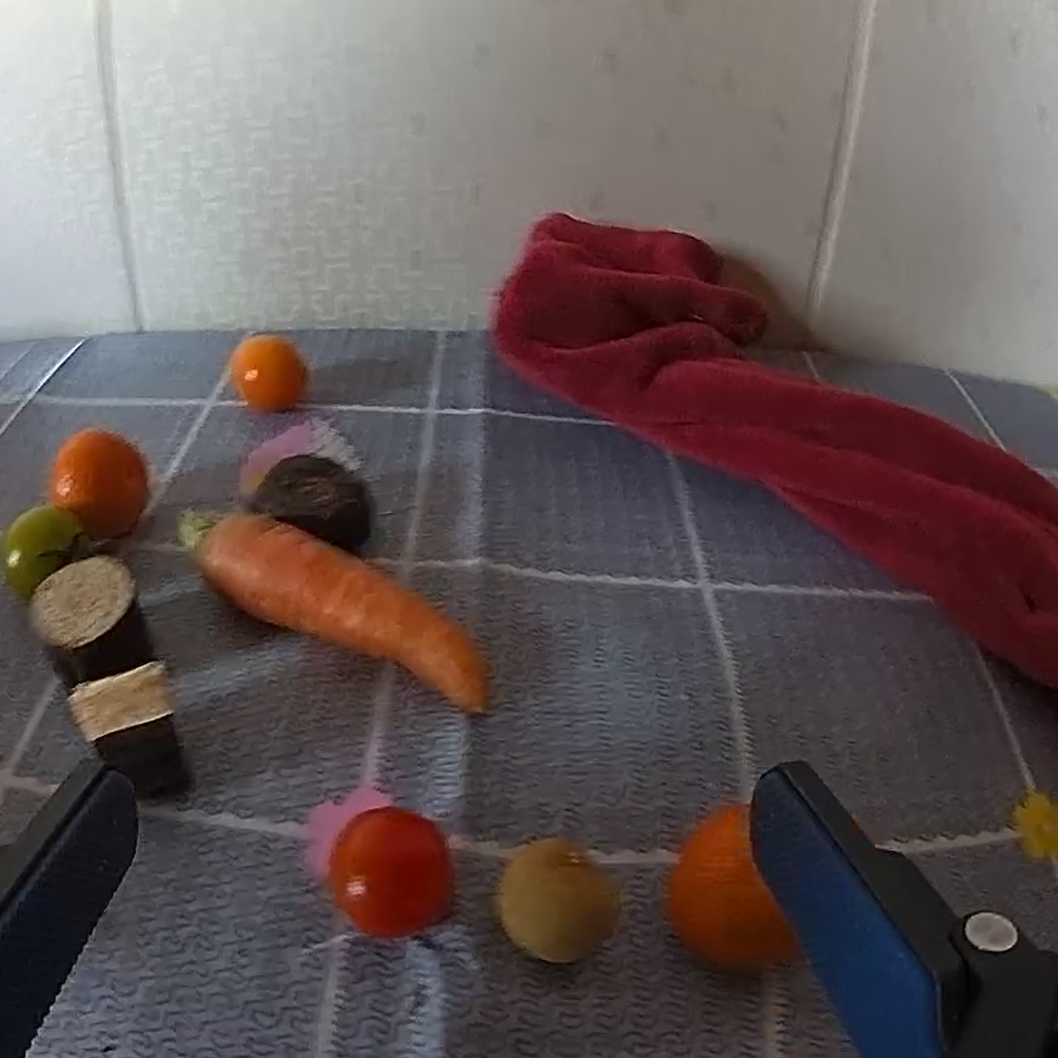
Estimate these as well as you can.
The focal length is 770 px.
Would pushing the carrot to the right, as seen from the camera, move it toward the yellowish fruit at [559, 902]?
Answer:
yes
A vertical line sweeps across the photo from right to left. Which does it reach last, the yellowish fruit at [559, 902] or the carrot?
Answer:
the carrot
If rows were numbered upward starting from the bottom edge, which of the yellowish fruit at [559, 902] or the carrot would be in a higher-numbered row?
Answer:
the carrot
Which is safer from a crop that removes the top part of the photo, the carrot or the yellowish fruit at [559, 902]?
Answer:
the yellowish fruit
